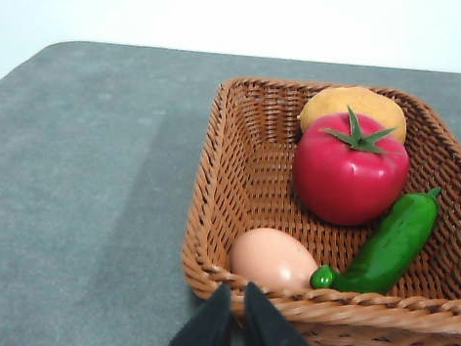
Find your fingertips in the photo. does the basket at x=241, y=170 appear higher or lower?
Higher.
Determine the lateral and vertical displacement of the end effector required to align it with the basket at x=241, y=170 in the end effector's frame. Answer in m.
Right by 0.002 metres, down by 0.040 metres.
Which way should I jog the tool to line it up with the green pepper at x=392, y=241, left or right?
Right.
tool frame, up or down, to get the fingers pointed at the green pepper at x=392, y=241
Down.
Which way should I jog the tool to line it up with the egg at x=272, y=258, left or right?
Right.
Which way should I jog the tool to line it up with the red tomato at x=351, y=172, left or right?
Right.
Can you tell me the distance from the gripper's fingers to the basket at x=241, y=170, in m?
Approx. 0.241 metres.
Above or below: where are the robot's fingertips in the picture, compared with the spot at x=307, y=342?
Above.
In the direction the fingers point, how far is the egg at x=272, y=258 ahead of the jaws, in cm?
Approx. 11.0 centimetres.
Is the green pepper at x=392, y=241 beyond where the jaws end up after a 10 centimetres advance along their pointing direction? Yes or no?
Yes.
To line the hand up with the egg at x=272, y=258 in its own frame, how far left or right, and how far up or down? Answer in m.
Right by 0.018 metres, down by 0.050 metres.
